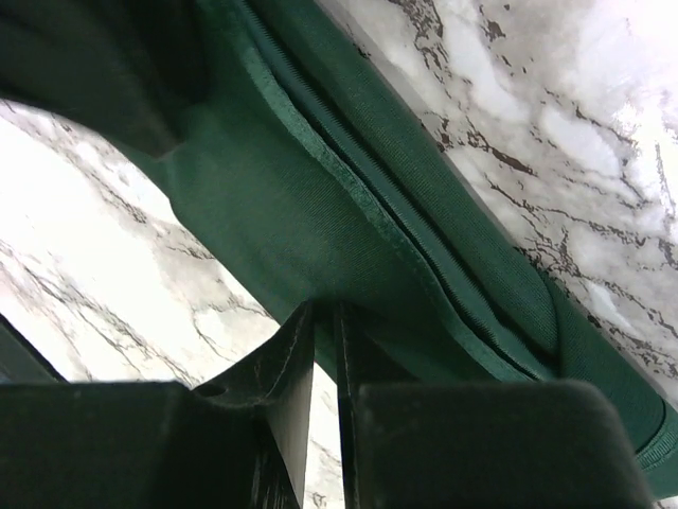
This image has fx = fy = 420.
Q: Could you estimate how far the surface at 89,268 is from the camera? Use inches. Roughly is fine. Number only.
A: 8
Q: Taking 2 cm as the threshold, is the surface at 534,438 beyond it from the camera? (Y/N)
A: Y
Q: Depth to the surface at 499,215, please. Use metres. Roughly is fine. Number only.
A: 0.12
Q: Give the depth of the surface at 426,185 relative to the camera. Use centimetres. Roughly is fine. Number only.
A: 12
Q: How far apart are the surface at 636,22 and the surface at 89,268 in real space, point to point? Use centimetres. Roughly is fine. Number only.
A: 23
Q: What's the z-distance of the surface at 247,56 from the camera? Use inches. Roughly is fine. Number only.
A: 5
